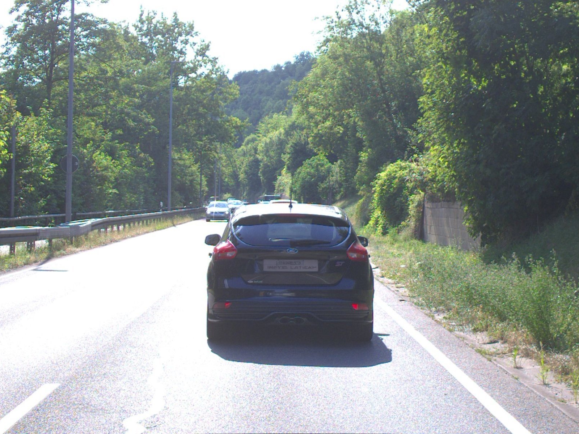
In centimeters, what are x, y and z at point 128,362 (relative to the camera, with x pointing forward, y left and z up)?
(1142, 148, -133)

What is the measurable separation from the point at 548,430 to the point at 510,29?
15278 millimetres

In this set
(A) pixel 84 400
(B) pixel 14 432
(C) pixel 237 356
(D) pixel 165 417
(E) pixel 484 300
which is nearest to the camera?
(B) pixel 14 432

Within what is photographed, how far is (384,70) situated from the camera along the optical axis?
65.9 meters

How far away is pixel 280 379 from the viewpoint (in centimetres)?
1048

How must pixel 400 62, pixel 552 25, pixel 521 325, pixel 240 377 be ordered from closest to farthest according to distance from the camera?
pixel 240 377
pixel 521 325
pixel 552 25
pixel 400 62

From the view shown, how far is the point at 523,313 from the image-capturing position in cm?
1418

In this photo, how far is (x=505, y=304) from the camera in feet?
48.9

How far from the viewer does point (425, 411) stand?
8925mm

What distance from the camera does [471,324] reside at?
1539 cm

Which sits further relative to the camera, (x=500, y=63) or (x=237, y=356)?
(x=500, y=63)

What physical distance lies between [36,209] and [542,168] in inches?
1001

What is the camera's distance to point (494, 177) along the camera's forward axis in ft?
79.7

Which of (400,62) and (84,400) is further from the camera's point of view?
(400,62)

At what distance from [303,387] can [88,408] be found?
1988 millimetres

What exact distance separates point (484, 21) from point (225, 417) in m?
15.1

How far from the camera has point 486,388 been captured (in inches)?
398

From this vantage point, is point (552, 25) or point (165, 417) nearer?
point (165, 417)

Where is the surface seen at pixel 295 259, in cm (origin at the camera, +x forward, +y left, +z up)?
(1235, -6, -43)

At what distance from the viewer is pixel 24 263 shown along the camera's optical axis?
27.0 metres

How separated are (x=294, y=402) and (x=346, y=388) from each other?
3.29ft

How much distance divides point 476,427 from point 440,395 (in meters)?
1.45

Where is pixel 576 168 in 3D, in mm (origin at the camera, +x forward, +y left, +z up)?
(23040, -5331, 896)
